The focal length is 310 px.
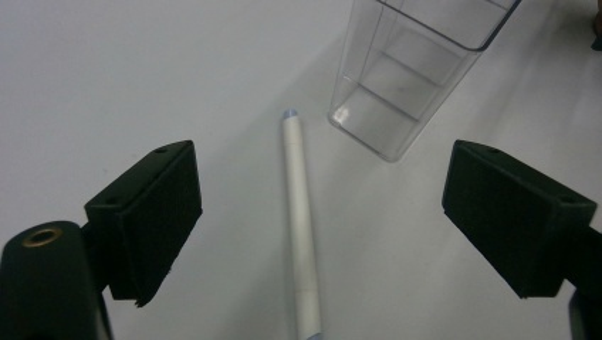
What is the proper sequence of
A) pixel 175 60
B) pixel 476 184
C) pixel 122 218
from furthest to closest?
pixel 175 60, pixel 476 184, pixel 122 218

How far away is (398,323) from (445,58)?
138 millimetres

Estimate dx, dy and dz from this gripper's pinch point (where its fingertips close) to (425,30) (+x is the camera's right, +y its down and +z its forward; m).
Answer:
(0.041, -0.064, 0.013)

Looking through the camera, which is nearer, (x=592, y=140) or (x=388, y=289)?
(x=388, y=289)

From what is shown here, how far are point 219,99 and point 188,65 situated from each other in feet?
0.139

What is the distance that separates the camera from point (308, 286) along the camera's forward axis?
164 mm

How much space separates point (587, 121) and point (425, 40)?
19.9 cm

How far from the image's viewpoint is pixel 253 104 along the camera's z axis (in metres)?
0.227

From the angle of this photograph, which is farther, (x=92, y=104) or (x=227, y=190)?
(x=92, y=104)

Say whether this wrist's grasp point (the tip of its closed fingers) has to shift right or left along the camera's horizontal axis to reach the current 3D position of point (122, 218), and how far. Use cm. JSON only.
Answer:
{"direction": "left", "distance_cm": 4.8}

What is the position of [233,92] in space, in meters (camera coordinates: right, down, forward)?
(-0.049, -0.058, 0.231)

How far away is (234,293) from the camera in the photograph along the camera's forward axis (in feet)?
0.562

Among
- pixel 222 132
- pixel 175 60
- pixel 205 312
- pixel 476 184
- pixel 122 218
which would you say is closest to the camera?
pixel 122 218

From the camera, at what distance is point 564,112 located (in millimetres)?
237

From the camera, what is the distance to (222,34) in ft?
0.839

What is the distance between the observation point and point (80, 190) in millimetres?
193

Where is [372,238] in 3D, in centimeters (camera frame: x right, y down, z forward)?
(4.5, 4.3, 18.8)

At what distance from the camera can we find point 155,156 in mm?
88

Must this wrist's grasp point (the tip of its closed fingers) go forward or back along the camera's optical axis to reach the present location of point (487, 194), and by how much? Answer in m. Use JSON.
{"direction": "back", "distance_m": 0.029}

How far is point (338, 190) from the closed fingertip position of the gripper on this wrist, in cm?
9.0

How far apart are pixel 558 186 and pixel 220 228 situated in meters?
0.162

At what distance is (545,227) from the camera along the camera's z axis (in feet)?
0.218

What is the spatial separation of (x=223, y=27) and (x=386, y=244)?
0.216m

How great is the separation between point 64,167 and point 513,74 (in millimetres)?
344

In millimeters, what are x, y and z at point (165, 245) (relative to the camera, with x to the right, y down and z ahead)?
(-35, 20, 79)

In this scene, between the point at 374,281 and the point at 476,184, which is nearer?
the point at 476,184

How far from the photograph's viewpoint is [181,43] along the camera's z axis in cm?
25.0
